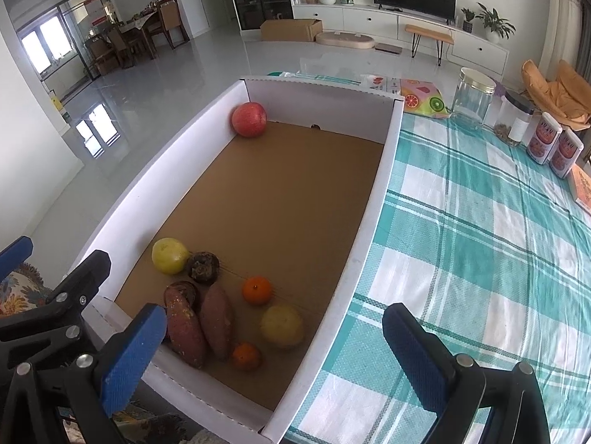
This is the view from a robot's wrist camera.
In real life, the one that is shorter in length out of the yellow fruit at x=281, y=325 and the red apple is the yellow fruit.
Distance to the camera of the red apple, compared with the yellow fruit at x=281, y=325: farther.
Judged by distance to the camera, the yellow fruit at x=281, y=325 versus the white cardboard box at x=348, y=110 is closer.
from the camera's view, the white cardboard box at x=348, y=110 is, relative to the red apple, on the right.
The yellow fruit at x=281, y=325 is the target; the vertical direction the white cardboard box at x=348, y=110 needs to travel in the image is down.
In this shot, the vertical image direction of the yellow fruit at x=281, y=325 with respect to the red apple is down.
